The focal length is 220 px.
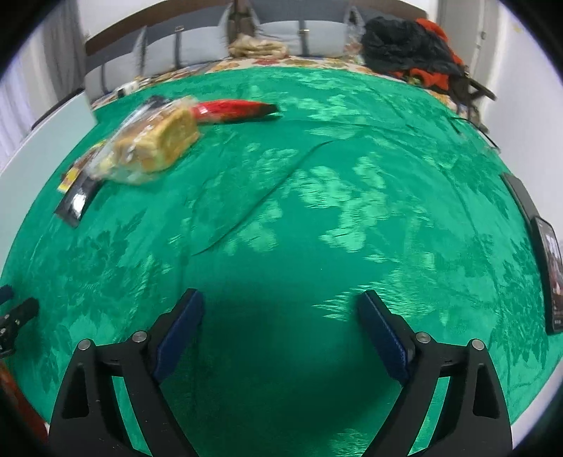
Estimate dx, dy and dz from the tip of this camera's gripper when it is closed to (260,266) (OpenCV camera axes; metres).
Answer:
(-0.013, -0.016, 0.002)

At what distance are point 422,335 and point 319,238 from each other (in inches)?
3.56

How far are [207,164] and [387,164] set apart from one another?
17.7 cm

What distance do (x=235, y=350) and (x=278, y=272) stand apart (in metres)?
0.05

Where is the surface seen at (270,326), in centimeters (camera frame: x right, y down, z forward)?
(-0.5, 5.1, 11.0)

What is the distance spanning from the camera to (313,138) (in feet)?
0.71

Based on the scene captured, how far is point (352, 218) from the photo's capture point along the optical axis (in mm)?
152

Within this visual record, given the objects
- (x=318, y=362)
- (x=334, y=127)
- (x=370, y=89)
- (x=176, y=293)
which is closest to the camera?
(x=318, y=362)

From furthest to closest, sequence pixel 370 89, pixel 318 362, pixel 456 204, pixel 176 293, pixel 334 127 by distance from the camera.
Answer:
pixel 370 89, pixel 334 127, pixel 456 204, pixel 176 293, pixel 318 362

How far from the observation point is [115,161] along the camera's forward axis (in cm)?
16.4

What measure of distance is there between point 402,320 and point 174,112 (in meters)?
0.23

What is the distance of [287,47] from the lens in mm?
865

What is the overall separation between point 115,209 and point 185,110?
120 mm

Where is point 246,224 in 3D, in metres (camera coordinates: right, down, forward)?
(-0.023, -0.005, 0.150)

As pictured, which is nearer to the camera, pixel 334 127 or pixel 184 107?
pixel 184 107

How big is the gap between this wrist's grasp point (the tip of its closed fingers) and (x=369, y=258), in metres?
0.06

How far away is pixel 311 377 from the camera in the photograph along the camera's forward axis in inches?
3.67

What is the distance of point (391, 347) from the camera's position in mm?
71

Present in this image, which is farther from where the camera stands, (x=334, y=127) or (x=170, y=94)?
(x=170, y=94)

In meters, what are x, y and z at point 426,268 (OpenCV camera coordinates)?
(0.104, 0.025, 0.126)

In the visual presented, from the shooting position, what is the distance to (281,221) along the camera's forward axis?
0.15m

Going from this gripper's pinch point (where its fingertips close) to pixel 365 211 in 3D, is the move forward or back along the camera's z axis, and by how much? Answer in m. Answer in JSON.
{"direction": "forward", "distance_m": 0.026}

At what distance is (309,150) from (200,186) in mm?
109

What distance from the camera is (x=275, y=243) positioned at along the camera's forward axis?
14.0 cm

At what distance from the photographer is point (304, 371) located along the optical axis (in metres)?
0.10

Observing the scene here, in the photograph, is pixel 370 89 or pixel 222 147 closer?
pixel 222 147

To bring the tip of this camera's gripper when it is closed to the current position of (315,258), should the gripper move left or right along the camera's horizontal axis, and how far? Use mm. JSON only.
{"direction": "right", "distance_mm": 22}
